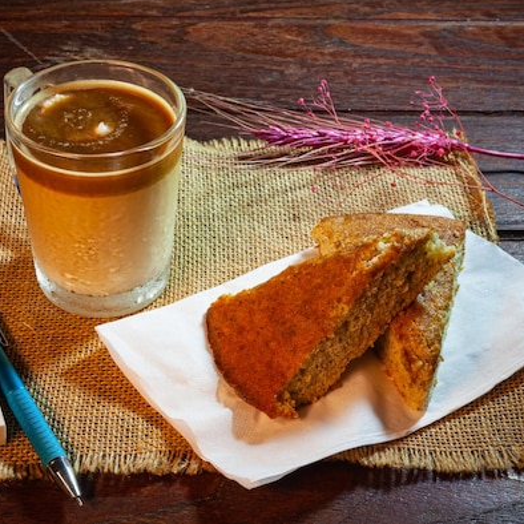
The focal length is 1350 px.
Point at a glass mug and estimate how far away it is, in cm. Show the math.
Location: (96, 180)
Endpoints: (85, 63), (109, 315)
Size in the image = √((109 - 85)² + (315 - 63)²) = 253 px
Physical size ≈ 12.3 cm
Depth = focal length · physical size / size in the image = 1350 · 12.3 / 253 = 65.6 cm
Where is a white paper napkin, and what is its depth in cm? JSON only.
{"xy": [365, 394], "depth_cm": 64.2}
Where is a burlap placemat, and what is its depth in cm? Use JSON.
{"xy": [202, 262], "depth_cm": 72.7}
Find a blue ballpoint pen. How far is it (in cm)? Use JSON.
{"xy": [8, 378], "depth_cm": 63.9}
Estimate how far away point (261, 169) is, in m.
0.787
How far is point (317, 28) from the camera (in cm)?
91.7
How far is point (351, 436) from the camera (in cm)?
62.2
